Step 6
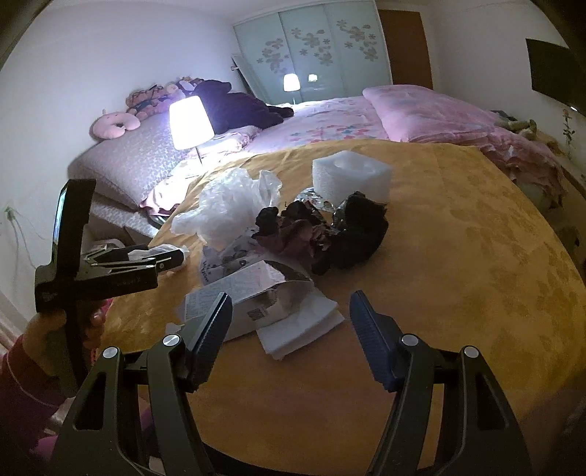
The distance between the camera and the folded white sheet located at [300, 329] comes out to 14.6 cm.
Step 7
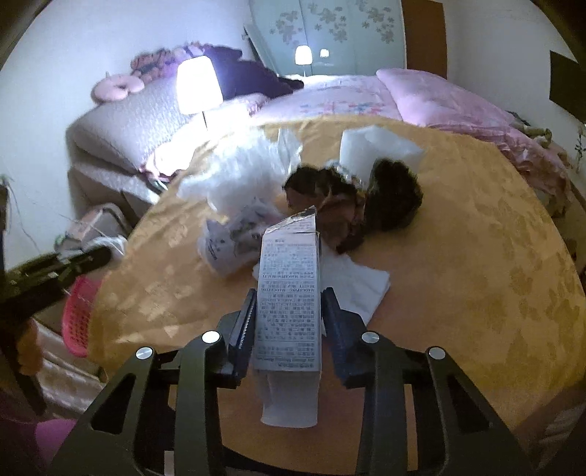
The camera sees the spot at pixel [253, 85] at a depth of 119.4 cm.
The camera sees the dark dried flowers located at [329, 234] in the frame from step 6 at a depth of 16.8 cm.
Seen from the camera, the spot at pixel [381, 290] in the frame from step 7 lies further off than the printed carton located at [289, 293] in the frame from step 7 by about 3.7 cm.
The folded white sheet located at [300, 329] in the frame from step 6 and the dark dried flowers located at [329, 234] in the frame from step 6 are 7.3 cm apart.
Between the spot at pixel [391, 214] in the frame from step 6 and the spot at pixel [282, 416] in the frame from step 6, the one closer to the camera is the spot at pixel [282, 416] in the frame from step 6.
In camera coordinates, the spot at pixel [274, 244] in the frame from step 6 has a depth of 17.9 cm.
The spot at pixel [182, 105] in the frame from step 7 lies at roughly 62.6 cm from the camera.
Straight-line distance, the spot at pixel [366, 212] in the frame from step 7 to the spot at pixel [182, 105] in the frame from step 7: 77.9 cm.
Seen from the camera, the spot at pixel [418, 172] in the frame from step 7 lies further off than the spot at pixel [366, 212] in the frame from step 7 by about 6.1 cm.
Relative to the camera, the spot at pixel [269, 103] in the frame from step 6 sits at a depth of 311.7 cm.
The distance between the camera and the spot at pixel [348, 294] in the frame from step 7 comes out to 14.5 cm.
